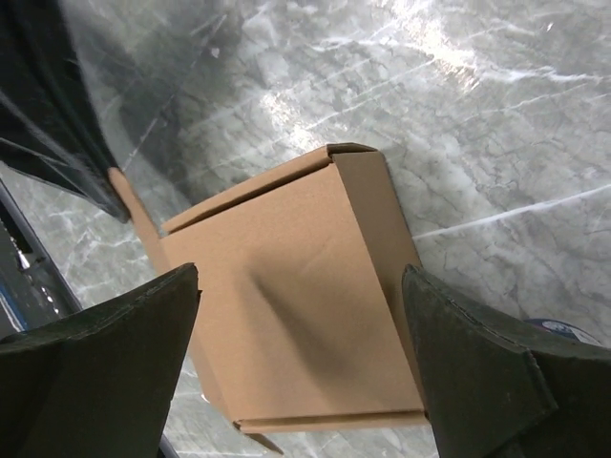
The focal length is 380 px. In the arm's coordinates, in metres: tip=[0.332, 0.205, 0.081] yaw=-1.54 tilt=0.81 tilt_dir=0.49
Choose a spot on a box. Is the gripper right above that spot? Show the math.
Box: at (302, 250)
Where the gripper would land: (303, 270)
Gap right in the image ≈ -0.001 m
Gap up in the image ≈ 0.008 m
Image right, in the arm's axes = (cos(yaw), sin(yaw)) = (cos(-1.54), sin(-1.54)) = (0.031, -1.000)
Image up, in the arm's axes = (-sin(yaw), cos(yaw)) = (1.000, 0.031)
Move = gap right × image right + gap up × image up = -0.001 × (0.031, -1.000) + 0.008 × (1.000, 0.031) = (0.008, 0.001) m
Goal = tip + move = (0.332, 0.205) + (0.008, 0.001) = (0.340, 0.206) m
Distance to move = √(0.008² + 0.001²) = 0.008 m
Lined up (within 0.02 m)? 0.008 < 0.02, so yes
